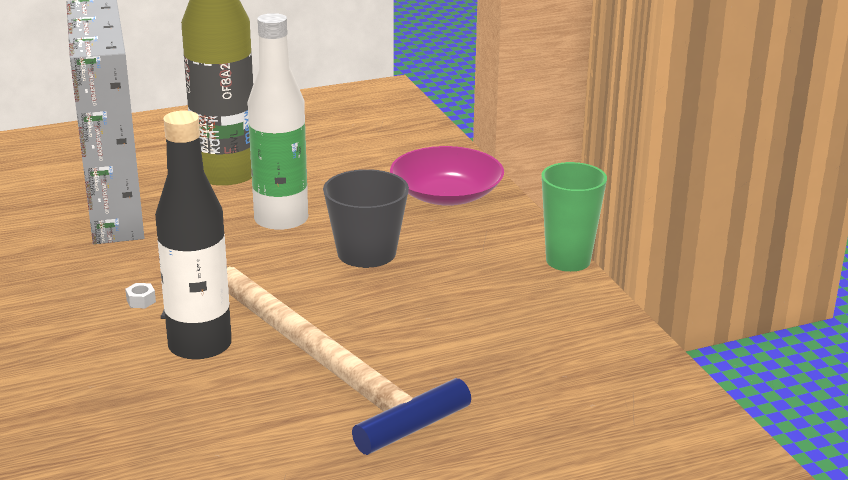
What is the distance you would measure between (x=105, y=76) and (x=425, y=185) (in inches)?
15.58

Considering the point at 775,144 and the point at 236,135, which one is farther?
the point at 775,144

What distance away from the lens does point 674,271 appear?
2601 mm

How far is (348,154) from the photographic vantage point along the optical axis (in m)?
1.649

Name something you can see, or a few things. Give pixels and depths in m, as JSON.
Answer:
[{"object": "bottle", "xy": [277, 132], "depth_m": 1.424}, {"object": "hammer", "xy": [354, 372], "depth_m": 1.202}]

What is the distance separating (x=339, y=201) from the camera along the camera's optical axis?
143.1 cm

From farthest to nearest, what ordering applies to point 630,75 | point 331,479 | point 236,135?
point 630,75, point 236,135, point 331,479

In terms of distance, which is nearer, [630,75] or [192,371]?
[192,371]

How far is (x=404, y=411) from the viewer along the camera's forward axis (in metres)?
1.147

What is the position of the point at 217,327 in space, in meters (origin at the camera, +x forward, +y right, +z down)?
(1.251, -0.191, 0.081)

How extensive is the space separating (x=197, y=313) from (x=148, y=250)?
0.227 meters

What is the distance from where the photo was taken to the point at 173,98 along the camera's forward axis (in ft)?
6.062

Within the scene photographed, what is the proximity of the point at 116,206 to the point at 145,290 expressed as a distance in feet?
0.420

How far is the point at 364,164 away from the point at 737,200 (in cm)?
116.4

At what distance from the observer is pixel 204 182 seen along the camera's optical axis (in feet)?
3.924

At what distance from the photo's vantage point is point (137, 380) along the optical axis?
48.31 inches

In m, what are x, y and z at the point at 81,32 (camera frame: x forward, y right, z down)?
(1.406, -0.355, -0.215)

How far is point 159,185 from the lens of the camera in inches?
61.84
